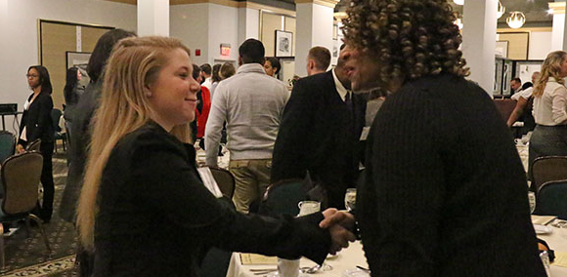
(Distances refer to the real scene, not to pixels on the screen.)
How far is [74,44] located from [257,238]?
39.0ft

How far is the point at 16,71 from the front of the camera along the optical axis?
1113cm

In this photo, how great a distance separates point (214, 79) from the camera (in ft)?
25.0

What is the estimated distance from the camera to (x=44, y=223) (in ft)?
19.2

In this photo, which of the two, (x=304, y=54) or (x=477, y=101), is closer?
(x=477, y=101)

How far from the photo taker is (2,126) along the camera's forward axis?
10.8 metres

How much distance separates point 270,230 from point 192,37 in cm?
1277

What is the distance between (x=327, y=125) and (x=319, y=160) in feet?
0.68

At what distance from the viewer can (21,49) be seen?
11.2 metres

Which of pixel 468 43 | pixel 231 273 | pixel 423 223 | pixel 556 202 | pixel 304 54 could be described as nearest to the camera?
pixel 423 223

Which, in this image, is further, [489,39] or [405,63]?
[489,39]

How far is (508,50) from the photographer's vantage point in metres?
19.7

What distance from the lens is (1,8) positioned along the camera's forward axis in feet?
34.6

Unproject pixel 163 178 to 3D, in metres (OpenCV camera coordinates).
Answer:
(-0.28, 0.09, 1.35)

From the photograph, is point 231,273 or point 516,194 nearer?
point 516,194

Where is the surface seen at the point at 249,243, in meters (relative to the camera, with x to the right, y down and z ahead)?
(-0.08, 0.26, 1.46)

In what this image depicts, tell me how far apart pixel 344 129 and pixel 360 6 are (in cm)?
204

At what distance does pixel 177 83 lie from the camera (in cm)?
149

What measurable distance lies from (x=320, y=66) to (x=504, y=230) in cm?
320

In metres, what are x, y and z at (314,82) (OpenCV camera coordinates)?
(0.18, -0.32, 3.37)

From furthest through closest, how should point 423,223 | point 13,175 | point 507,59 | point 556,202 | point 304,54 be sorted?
point 507,59 → point 304,54 → point 13,175 → point 556,202 → point 423,223

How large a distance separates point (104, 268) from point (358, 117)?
7.32 ft

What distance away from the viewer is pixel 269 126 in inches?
164
